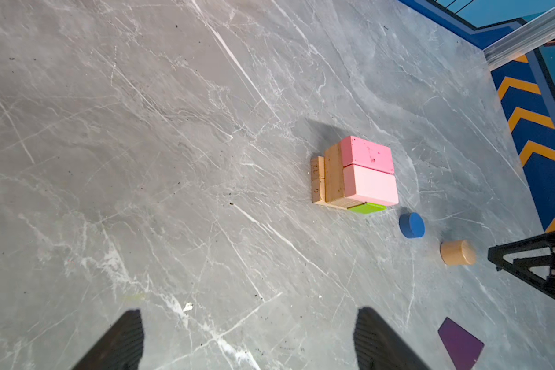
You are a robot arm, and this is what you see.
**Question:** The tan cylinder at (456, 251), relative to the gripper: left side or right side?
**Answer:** I'd say right.

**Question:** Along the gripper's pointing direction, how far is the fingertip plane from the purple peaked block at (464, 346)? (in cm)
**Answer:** It's 15.3cm.

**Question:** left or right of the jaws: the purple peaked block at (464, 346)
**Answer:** The purple peaked block at (464, 346)? right.

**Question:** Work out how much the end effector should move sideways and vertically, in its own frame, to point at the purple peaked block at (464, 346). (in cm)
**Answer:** It's 25.5cm to the right and 25.3cm down.

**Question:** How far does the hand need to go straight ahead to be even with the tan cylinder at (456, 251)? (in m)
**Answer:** The tan cylinder at (456, 251) is 0.235m ahead.

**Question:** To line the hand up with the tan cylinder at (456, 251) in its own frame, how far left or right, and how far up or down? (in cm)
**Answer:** Move the gripper 27.8cm to the right and 19.3cm down.

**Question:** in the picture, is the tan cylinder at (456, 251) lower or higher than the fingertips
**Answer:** The tan cylinder at (456, 251) is higher in the picture.

